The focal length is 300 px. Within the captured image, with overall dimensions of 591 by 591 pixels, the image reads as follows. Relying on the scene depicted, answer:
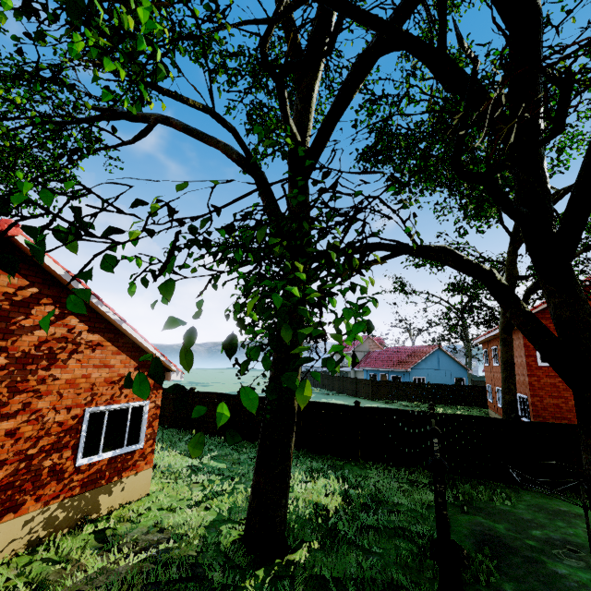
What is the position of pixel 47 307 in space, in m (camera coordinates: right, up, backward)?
(-6.02, -0.30, -7.17)

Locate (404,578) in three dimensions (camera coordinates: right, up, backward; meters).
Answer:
(2.19, -5.65, -5.90)

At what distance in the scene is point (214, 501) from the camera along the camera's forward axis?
8.95 meters

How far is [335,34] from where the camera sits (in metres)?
5.99

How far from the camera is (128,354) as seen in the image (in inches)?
357

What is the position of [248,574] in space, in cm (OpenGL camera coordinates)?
(-93, -558, -591)

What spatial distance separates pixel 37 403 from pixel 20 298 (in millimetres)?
2449

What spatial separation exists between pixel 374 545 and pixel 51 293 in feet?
33.0

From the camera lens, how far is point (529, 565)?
662 cm

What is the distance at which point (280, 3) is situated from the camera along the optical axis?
20.6ft

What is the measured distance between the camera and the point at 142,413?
941 cm

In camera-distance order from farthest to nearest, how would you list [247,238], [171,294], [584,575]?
[584,575]
[247,238]
[171,294]

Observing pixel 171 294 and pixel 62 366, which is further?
pixel 62 366

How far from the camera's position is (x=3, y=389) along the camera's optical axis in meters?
6.34

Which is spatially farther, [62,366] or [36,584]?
[62,366]

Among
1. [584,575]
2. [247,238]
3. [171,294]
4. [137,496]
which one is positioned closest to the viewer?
[171,294]

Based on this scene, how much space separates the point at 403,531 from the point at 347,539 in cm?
146

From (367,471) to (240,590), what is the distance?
7638 millimetres

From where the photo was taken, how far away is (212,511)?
28.0 feet

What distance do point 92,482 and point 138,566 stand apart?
304cm

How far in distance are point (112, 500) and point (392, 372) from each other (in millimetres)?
36657

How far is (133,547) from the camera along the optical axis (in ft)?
22.0

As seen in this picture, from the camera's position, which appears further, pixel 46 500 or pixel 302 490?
pixel 302 490
